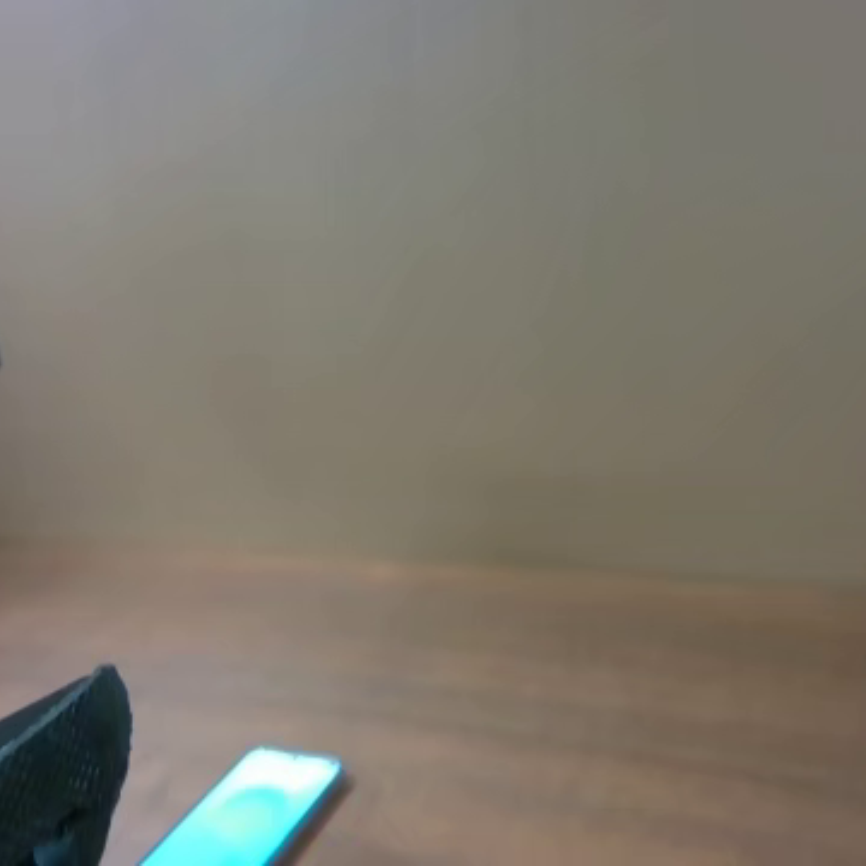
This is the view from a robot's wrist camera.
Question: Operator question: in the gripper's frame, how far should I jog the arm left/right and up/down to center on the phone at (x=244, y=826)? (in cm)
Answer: Left by 14.3cm, then down by 29.5cm.

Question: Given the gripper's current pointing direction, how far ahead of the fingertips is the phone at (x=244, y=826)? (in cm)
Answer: 21.8cm.

